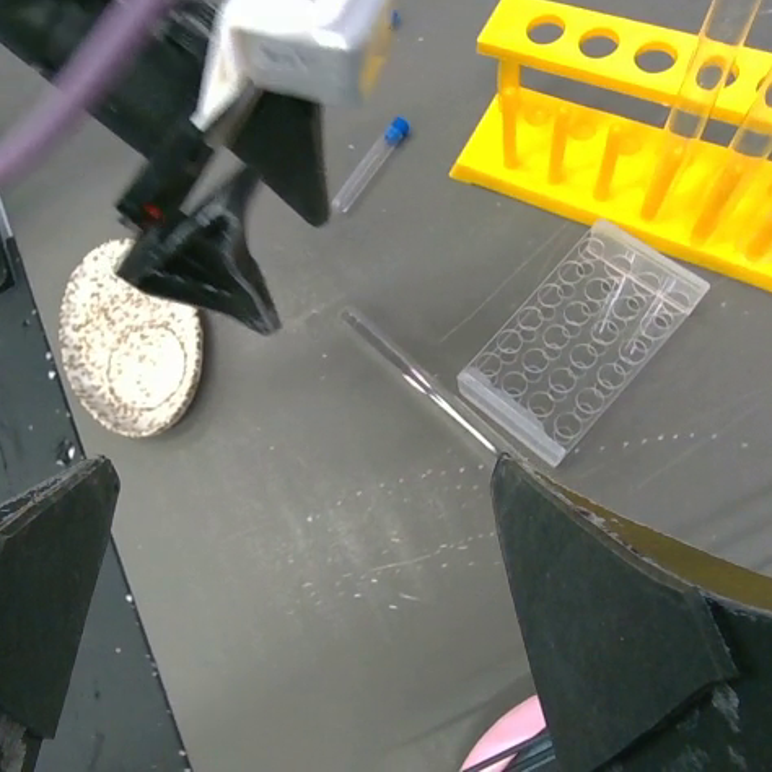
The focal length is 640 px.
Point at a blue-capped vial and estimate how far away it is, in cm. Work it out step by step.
Location: (368, 166)
Edge pixels: (336, 211), (406, 121)
Apparent span = sqrt((406 - 336)^2 + (211 - 121)^2) = 114 px
Actual span ≈ 8.5 cm
Depth = focal length * actual span / apparent span = 640 * 8.5 / 114 = 47.7 cm
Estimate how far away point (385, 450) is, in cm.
41.8
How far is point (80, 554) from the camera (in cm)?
12.7
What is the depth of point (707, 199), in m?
0.368
